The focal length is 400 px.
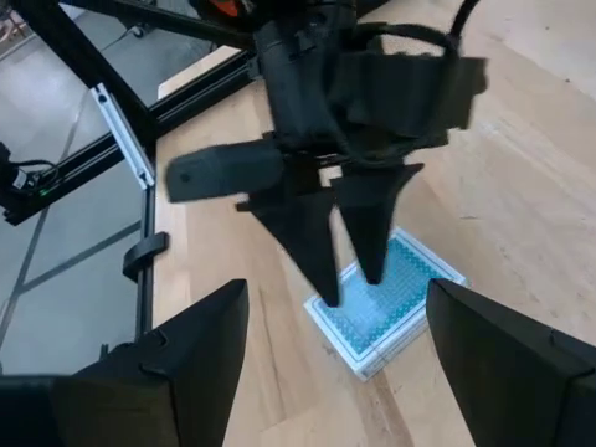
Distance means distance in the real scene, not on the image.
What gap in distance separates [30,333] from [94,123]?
1699 millimetres

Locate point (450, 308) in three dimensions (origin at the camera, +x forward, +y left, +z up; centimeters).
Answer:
(9.1, -3.5, -2.0)

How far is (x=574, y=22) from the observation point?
1.199ft

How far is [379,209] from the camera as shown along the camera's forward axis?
0.790 ft

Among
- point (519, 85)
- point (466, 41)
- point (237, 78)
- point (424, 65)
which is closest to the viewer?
point (424, 65)

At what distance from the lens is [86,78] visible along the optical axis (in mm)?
517

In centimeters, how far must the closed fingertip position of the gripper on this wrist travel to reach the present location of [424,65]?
10.6

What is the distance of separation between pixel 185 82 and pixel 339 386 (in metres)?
0.579

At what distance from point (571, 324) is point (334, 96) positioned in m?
0.183

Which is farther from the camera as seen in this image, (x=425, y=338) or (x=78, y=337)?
(x=78, y=337)

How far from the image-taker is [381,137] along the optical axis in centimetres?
20.0

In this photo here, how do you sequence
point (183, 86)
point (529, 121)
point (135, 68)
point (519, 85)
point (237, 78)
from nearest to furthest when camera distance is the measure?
point (529, 121)
point (519, 85)
point (237, 78)
point (183, 86)
point (135, 68)

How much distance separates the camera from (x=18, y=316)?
199.0cm

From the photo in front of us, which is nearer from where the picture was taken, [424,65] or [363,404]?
[424,65]

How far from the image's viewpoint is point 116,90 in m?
0.540

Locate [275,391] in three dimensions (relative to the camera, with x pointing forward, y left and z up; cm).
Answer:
(27.7, 1.6, -11.7)

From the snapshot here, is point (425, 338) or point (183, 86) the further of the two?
point (183, 86)

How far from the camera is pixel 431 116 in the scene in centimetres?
16.4

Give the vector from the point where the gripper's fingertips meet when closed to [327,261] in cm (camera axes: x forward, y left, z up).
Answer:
(10.3, -0.5, -0.1)

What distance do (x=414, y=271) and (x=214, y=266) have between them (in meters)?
0.196

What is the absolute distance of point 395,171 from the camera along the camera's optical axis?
0.758ft

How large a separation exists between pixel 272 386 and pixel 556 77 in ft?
1.119

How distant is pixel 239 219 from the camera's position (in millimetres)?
407

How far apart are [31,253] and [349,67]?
2.695m

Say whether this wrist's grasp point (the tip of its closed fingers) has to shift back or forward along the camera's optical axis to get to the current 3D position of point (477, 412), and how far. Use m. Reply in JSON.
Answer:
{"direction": "back", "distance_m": 0.028}

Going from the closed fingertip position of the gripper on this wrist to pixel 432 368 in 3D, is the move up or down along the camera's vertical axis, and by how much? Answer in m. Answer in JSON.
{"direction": "down", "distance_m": 0.069}

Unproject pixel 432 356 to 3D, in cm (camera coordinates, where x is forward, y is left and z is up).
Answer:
(24.5, -8.3, -8.2)
